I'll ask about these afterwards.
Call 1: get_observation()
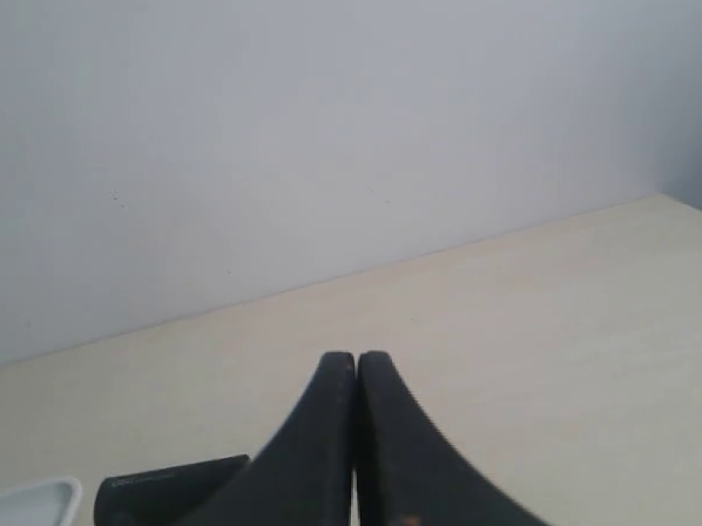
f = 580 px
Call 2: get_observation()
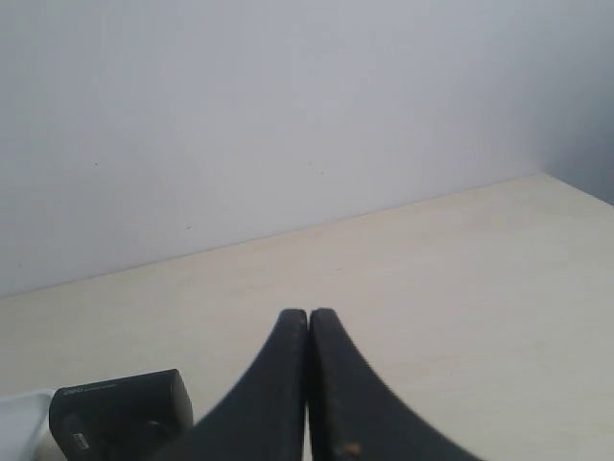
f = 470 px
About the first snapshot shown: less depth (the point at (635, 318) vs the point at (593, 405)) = point at (593, 405)
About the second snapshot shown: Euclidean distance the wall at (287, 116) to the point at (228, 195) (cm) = 13.4
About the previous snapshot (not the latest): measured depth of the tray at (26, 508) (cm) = 44.9
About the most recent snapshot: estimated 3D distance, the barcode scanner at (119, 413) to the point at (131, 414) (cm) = 0.9
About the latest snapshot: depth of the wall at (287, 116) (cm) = 60.9
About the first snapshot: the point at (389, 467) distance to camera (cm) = 7.7
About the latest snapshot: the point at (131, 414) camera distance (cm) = 33.9
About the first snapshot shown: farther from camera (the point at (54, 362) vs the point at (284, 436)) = point at (54, 362)
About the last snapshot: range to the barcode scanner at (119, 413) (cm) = 34.0
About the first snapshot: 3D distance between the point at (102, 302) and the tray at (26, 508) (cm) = 26.0
